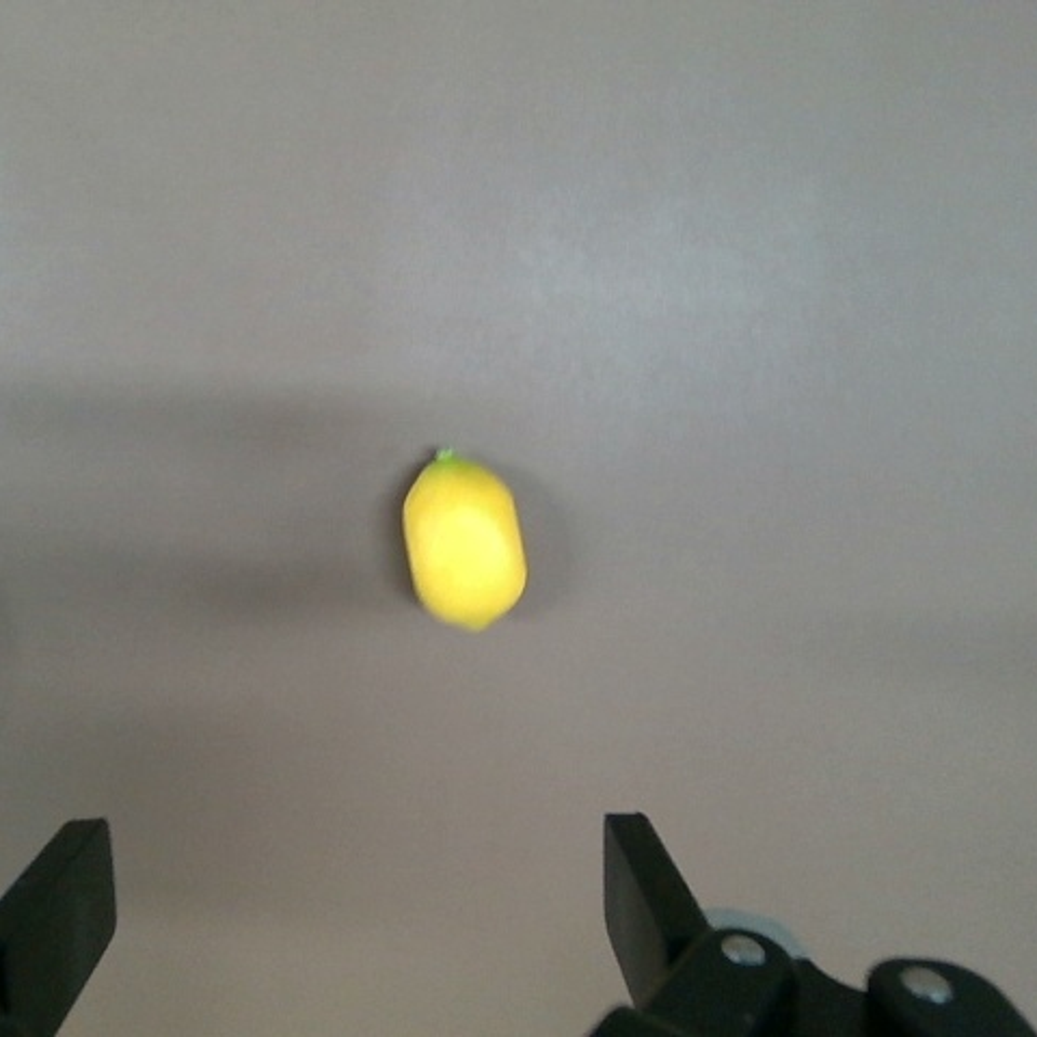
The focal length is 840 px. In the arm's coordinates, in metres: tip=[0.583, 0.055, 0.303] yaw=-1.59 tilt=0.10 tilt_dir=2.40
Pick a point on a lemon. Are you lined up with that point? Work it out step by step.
Lemon: at (465, 551)
Going straight down, the gripper lands at: (422, 548)
Gap right in the picture ≈ 0.021 m
Gap up in the picture ≈ -0.001 m
Picture right, in the arm's axes = (cos(yaw), sin(yaw)) = (cos(-1.59), sin(-1.59)) = (-0.019, -1.000)
Picture up, in the arm's axes = (-sin(yaw), cos(yaw)) = (1.000, -0.019)
Move = gap right × picture right + gap up × picture up = 0.021 × (-0.019, -1.000) + (-0.001) × (1.000, -0.019) = (-0.001, -0.021) m
Target = tip + move = (0.583, 0.055) + (-0.001, -0.021) = (0.582, 0.034) m
Length of the move = √((-0.001)² + (-0.021)²) = 0.021 m
Lined up (within 0.02 m)? 0.021 ≥ 0.02, so no
